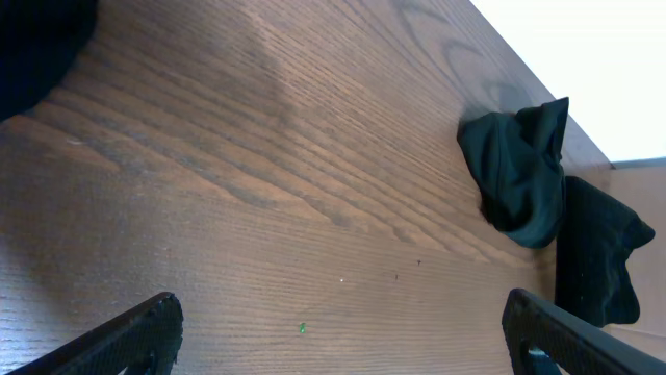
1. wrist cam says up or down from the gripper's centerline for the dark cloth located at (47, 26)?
Looks like up.
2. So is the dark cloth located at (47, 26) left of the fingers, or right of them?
For the dark cloth located at (47, 26), it's left.
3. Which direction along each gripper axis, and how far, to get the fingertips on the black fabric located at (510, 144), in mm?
The fingertips will meet the black fabric located at (510, 144) after a gripper-frame move of 235 mm to the right, 75 mm down and 363 mm forward.
